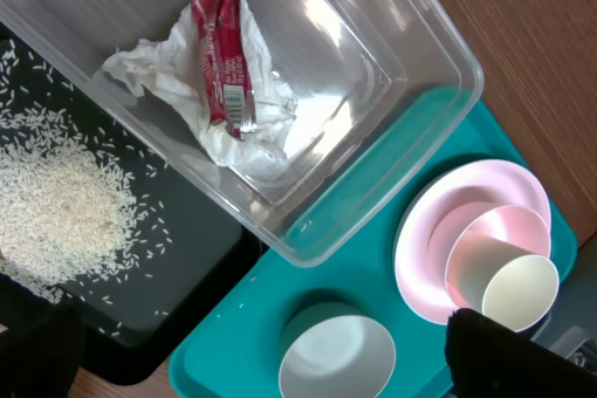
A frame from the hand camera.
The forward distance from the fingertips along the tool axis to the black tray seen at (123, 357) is 18.0 centimetres.
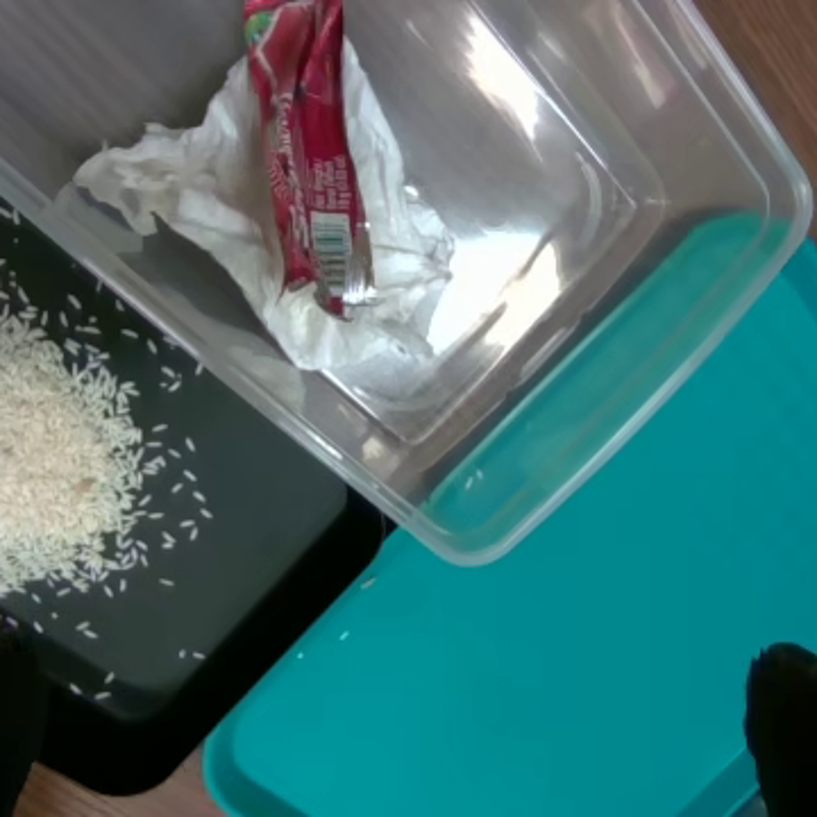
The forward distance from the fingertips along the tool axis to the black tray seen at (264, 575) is 21.8 centimetres.
